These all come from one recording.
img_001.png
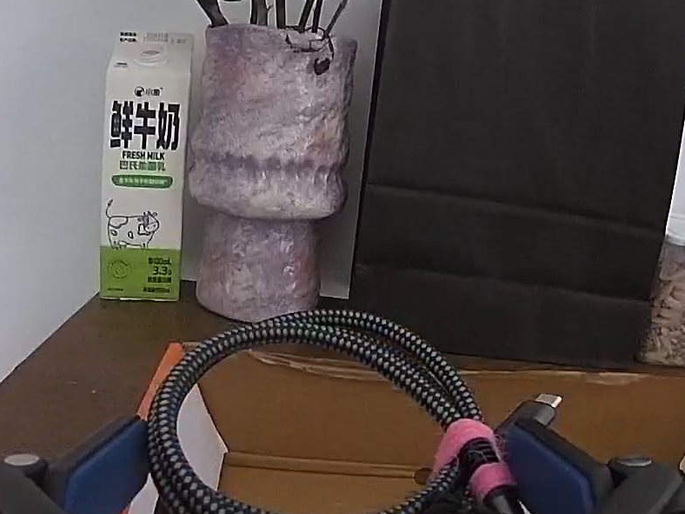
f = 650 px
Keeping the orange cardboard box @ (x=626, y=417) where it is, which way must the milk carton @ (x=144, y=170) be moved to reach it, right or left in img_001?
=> right
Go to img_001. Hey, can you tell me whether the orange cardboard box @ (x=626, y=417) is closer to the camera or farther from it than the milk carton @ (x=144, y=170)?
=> closer
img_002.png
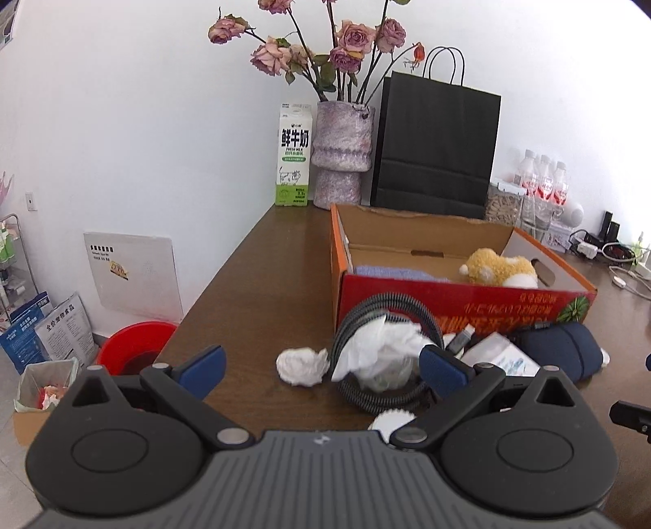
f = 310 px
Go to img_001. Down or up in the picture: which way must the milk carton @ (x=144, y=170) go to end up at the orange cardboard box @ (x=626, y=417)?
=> down
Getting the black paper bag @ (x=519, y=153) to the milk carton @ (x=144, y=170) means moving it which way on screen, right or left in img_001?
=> left
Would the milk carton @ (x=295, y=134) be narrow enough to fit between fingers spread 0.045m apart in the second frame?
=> No.
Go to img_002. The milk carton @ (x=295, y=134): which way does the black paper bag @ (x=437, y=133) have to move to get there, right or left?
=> left
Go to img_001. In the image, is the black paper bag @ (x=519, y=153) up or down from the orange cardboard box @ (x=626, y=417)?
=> up
